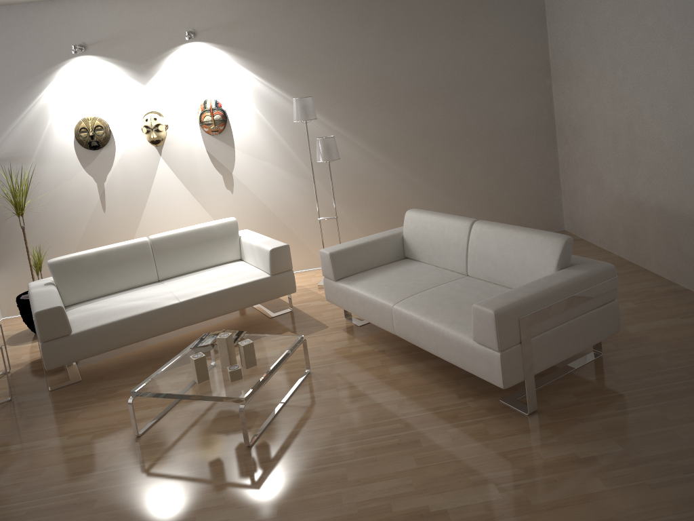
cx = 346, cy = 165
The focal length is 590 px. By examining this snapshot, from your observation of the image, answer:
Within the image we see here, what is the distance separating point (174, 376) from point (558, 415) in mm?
2017

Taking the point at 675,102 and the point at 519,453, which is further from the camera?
the point at 675,102

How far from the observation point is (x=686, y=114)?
391 cm

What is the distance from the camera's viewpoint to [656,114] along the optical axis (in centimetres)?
422

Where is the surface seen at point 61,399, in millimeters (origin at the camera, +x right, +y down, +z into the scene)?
(-1799, 1471, 3738)

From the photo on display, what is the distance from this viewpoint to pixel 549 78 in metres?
5.80

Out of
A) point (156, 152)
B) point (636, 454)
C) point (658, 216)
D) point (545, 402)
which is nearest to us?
point (636, 454)

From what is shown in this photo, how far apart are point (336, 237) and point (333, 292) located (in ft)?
5.22

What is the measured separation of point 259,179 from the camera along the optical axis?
5622 mm

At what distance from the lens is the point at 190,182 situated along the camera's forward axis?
18.2 feet

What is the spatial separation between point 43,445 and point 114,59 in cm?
331

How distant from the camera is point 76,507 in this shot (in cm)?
266

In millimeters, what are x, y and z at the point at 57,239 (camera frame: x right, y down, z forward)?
(-2677, 682, 5497)

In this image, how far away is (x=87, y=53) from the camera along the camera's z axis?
5.34 meters

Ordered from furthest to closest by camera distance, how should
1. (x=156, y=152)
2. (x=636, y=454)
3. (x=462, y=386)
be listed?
(x=156, y=152) > (x=462, y=386) > (x=636, y=454)

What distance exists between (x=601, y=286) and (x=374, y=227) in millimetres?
2868

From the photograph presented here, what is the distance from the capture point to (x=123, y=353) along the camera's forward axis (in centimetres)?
434

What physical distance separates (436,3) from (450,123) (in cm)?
114

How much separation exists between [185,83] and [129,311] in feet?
7.35

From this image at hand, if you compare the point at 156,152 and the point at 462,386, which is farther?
the point at 156,152

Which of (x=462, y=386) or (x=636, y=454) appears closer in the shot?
(x=636, y=454)

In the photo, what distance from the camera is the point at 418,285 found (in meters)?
3.76

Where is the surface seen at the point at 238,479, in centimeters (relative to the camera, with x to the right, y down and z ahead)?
(-49, 143, 271)
